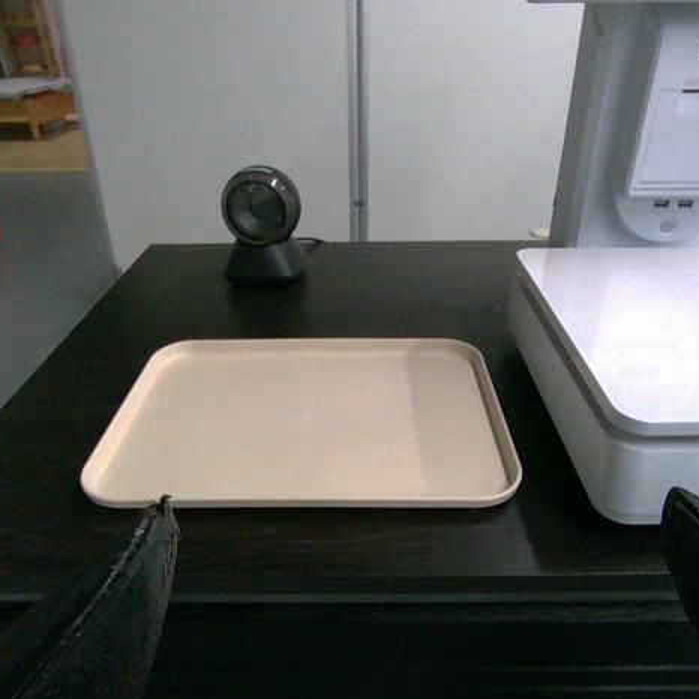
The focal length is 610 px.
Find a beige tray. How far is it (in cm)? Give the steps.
Pixel: (239, 423)
Endpoints: (111, 423), (504, 423)
Size in the image = 504 - 111 = 393 px
Actual size ≈ 30.2 cm
Distance from the camera = focal length × actual size / size in the image = 610 × 30.2 / 393 = 46.9 cm
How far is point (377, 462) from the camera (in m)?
0.440
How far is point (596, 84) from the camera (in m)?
0.583
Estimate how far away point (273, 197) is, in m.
0.688
